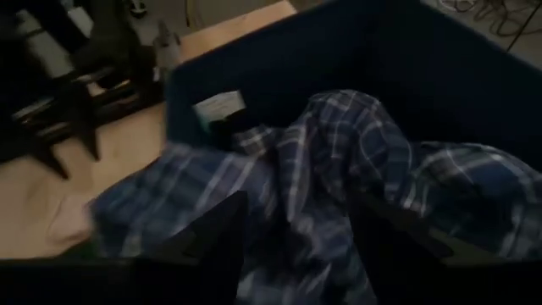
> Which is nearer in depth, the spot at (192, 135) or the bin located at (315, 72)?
the spot at (192, 135)
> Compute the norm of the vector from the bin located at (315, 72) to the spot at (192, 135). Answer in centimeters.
17.1 cm
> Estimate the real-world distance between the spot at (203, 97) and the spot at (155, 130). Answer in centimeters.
31.5 cm
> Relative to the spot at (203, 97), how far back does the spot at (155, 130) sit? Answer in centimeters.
26.7 cm
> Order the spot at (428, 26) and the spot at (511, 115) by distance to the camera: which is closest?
the spot at (511, 115)
